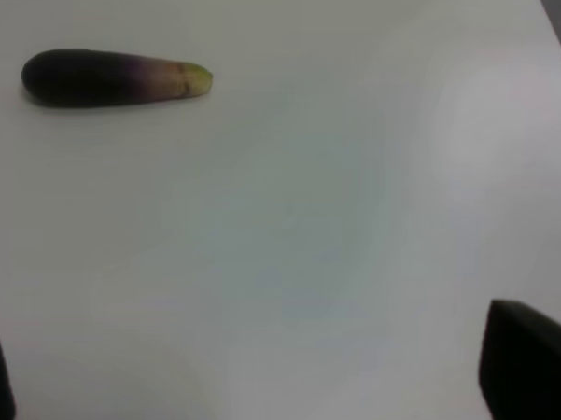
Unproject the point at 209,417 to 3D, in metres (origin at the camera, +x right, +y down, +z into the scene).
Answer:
(-0.044, 0.129, 0.355)

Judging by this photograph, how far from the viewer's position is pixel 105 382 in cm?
36.5

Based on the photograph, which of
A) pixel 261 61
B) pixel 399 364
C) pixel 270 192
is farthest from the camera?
pixel 261 61

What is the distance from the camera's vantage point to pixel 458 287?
0.414 m

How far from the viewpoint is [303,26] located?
0.576m

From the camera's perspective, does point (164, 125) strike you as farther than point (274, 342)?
Yes

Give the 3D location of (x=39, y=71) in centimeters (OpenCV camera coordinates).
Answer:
(-19.4, -11.2, 47.3)

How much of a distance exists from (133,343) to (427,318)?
201mm

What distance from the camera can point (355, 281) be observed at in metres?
0.414

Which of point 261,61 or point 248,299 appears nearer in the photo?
point 248,299

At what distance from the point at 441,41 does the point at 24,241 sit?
0.420 m

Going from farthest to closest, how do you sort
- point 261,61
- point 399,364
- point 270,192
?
point 261,61 → point 270,192 → point 399,364

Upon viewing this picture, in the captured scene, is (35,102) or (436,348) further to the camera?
(35,102)

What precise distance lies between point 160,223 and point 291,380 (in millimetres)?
155

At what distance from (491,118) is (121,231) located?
1.088 feet

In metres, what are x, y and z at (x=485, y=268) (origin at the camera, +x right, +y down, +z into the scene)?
(0.152, 0.043, 0.424)

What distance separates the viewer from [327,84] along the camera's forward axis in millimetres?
530

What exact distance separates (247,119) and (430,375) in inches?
10.24

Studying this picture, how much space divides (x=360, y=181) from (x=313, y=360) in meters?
0.158

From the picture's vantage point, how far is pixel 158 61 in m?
0.495

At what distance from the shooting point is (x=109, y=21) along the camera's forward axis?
0.567 m

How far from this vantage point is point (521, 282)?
0.418m

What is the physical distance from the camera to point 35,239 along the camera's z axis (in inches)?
16.68
